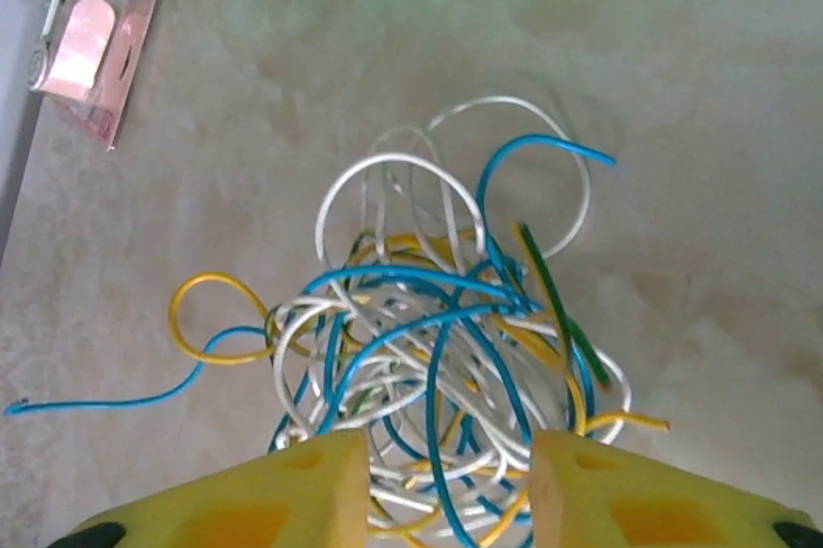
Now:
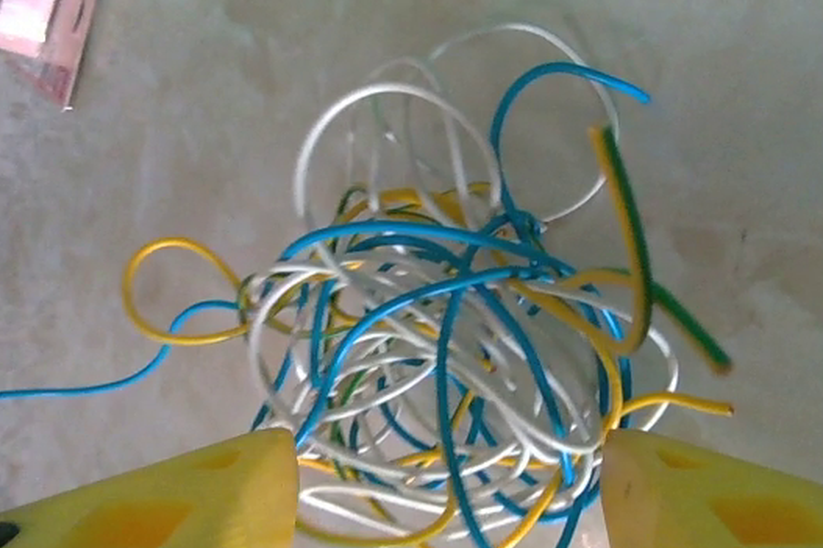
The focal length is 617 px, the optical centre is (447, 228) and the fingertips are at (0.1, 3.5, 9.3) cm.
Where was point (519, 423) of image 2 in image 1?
[497, 436]
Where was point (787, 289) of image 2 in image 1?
[723, 325]
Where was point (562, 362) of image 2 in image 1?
[539, 386]
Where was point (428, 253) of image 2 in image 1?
[424, 290]
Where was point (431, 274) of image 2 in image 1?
[427, 308]
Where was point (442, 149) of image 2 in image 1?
[438, 202]
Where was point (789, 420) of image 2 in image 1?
[720, 435]
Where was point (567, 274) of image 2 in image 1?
[537, 310]
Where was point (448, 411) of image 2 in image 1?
[436, 423]
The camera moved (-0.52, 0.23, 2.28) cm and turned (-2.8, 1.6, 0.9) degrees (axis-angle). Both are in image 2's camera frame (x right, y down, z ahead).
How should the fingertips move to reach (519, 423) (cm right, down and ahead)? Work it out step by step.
Match in image 1: (497, 436)
Lens distortion: small
With the camera's turn undone = (497, 436) rotated by (2.8, -1.6, -0.9) degrees = (482, 402)
Disparity in x = 482 − 519 = -37 px
Pixels from centre = 482 − 447 = 35 px
Depth = (focal length × move right − pixels from centre × move ahead) / disparity = (617 × (-0.52) − 35 × 2.28) / (-37) = (-320.84 − 79.8) / (-37) = -400.64 / (-37) = 10.8 cm
Right of the camera = (x − centre x) × depth / focal length = (519 − 447) × 10.8 / 617 = 1.3 cm
Down from the camera = (y − centre y) × depth / focal length = (423 − 228) × 10.8 / 617 = 3.4 cm
Offset = (right, down, depth) − fingertips = (1.3, 3.4, 10.8) − (0.1, 3.5, 9.3) = (1.2, -0.1, 1.5) cm
Would closing now pinch that exact spot? maybe
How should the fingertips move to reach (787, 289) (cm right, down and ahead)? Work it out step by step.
Match in image 1: (723, 325)
Lens distortion: small
With the camera's turn undone = (723, 325) rotated by (2.8, -1.6, -0.9) degrees = (702, 289)
Disparity in x = 702 − 787 = -85 px
Pixels from centre = 702 − 447 = 255 px
Depth = (focal length × move right − pixels from centre × move ahead) / disparity = (617 × (-0.52) − 255 × 2.28) / (-85) = (-320.84 − 581.4) / (-85) = -902.24 / (-85) = 10.6 cm
Right of the camera = (x − centre x) × depth / focal length = (787 − 447) × 10.6 / 617 = 5.8 cm
Down from the camera = (y − centre y) × depth / focal length = (289 − 228) × 10.6 / 617 = 1.0 cm
Offset = (right, down, depth) − fingertips = (5.8, 1.0, 10.6) − (0.1, 3.5, 9.3) = (5.7, -2.5, 1.3) cm
Would closing now pinch that exact spot? no
